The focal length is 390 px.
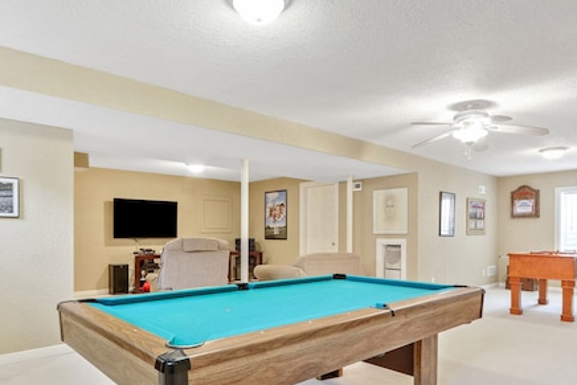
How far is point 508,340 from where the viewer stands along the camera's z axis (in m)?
3.83

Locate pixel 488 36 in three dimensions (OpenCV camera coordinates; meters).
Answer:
(1.17, -0.90, 2.44)

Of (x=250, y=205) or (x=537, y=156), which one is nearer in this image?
(x=537, y=156)

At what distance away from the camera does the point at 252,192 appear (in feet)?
28.2

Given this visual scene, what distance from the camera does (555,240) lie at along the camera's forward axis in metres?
7.13

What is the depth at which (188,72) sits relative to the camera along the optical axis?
2.93 m

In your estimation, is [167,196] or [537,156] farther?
[167,196]

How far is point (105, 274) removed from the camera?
646cm

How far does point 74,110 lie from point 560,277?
544 cm

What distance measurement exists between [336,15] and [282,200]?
583 centimetres

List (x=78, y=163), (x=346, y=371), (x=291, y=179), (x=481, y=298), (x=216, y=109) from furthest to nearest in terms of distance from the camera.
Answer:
(x=291, y=179) → (x=78, y=163) → (x=216, y=109) → (x=346, y=371) → (x=481, y=298)

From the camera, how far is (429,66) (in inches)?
112

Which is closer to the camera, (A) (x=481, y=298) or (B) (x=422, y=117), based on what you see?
(A) (x=481, y=298)

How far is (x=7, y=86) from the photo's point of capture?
8.22 feet

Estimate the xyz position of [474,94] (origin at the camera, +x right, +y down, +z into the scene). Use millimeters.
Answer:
(1529, -793, 3385)

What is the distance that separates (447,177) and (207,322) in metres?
5.89

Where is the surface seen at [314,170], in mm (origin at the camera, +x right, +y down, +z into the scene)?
(378, -318, 5956)

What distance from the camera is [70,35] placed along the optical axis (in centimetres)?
237

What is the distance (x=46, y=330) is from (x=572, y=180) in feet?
26.8

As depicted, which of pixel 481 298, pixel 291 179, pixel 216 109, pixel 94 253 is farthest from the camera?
pixel 291 179

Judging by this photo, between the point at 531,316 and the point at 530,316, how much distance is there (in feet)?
0.05

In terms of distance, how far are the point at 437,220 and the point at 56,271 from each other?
5320 millimetres

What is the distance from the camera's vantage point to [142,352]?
1.11 m
